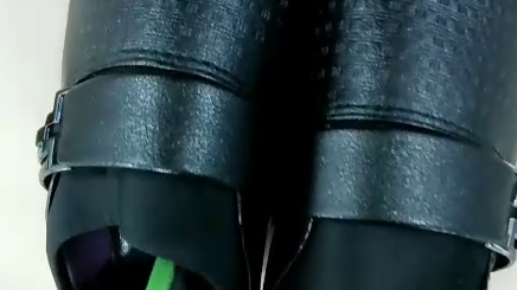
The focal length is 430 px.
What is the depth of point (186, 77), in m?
0.098
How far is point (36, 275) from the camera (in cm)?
24.2
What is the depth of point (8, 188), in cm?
21.5
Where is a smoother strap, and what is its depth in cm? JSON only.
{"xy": [420, 180], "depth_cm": 9.2}
